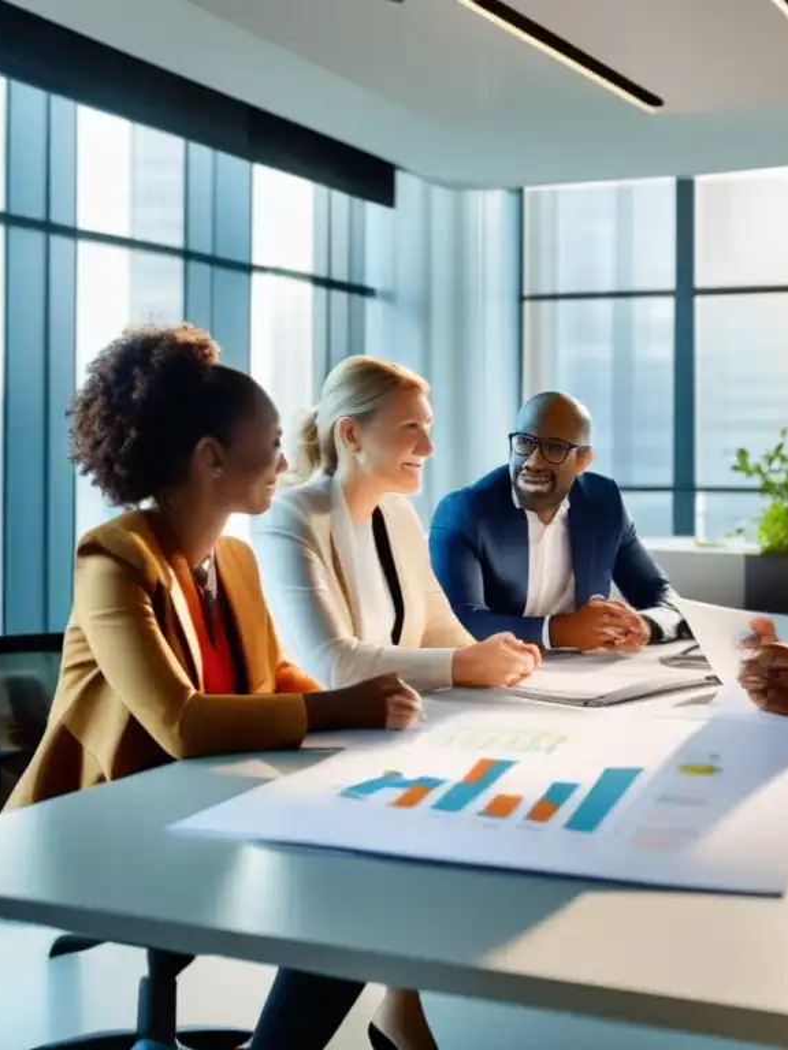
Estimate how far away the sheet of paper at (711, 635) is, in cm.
237.3
